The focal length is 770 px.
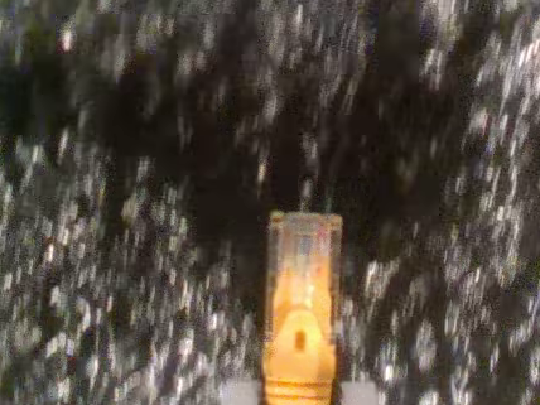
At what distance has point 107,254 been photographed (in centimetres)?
15.3

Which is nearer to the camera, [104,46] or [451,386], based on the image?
[104,46]

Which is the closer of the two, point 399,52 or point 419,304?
point 399,52

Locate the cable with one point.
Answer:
[300, 350]

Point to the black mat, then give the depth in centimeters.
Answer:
(46, 311), 15.7 centimeters

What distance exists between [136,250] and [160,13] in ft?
0.153

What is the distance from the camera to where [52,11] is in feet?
0.433

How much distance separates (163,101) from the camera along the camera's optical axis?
0.463ft

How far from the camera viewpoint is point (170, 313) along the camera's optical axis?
0.527ft

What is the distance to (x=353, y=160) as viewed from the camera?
150mm

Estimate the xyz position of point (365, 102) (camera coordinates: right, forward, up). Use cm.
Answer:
(1.8, 14.5, 1.9)

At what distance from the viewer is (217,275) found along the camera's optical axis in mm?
158

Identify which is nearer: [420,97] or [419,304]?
[420,97]

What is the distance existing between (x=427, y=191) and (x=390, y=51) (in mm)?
30

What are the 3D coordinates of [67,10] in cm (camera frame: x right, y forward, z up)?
(-3.4, 13.2, 3.2)

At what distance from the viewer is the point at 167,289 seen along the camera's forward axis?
0.519ft

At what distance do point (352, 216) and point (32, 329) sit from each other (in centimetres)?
6.9

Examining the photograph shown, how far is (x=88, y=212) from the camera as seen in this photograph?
0.149 meters
